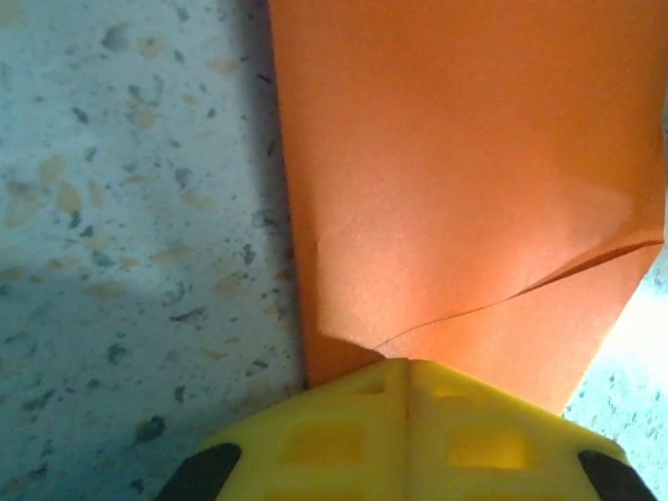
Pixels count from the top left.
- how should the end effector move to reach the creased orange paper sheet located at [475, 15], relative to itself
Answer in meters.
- 0.011 metres right, 0.059 metres up and 0.025 metres forward
